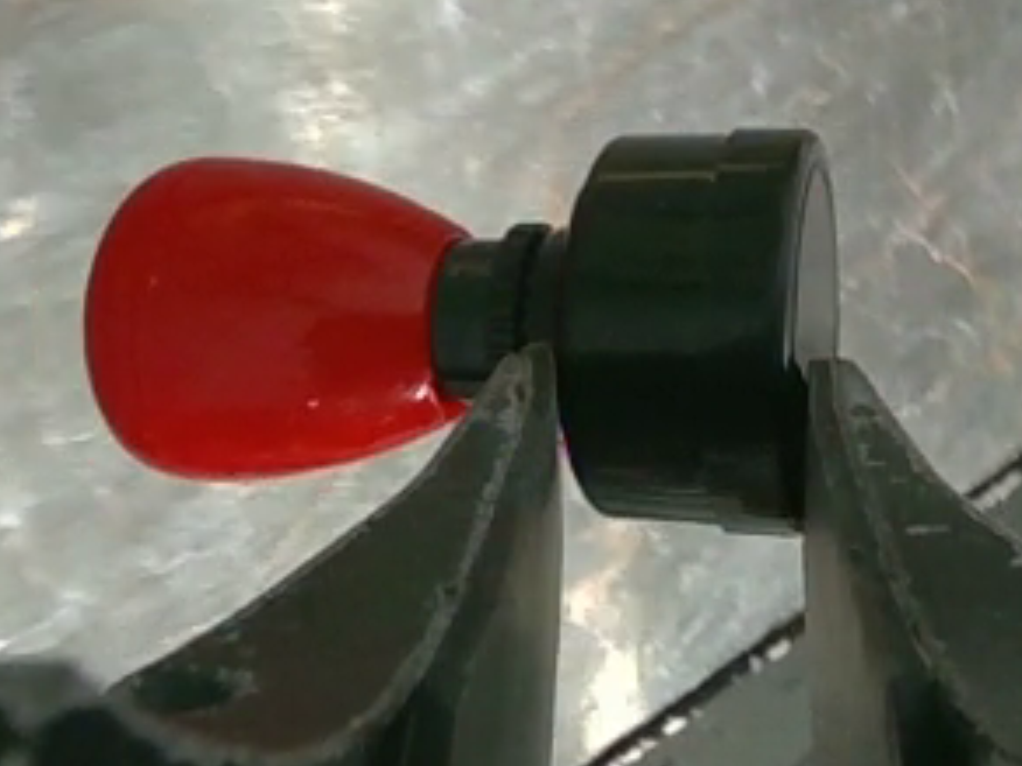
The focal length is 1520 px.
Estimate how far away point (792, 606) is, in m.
0.400
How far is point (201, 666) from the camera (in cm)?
7.4
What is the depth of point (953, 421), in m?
0.446
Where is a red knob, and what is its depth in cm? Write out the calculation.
Pixel: (264, 264)
Endpoints: (85, 315), (428, 322)
Apparent size = √((428 − 85)² + (322 − 315)²) = 343 px
Physical size ≈ 3.5 cm
Distance = focal length × physical size / apparent size = 1520 × 3.5 / 343 = 15.5 cm
